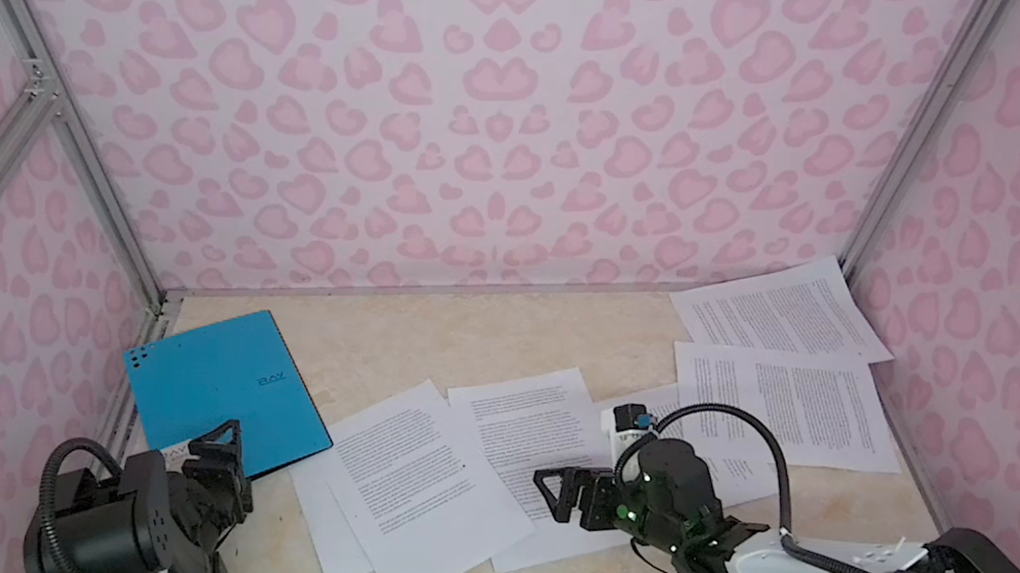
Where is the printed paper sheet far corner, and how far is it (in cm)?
(731, 312), 120.6 cm
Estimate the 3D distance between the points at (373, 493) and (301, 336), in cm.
33.1
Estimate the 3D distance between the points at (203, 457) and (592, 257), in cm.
69.7
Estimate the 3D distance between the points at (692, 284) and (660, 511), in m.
0.626
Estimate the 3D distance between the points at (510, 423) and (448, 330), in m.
0.211
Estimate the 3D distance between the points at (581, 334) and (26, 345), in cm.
80.4
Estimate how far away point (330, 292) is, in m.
1.262
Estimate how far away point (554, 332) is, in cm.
118.5
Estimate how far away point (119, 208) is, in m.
1.117
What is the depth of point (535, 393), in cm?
109.5
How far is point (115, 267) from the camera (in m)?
1.170
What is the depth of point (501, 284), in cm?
126.9
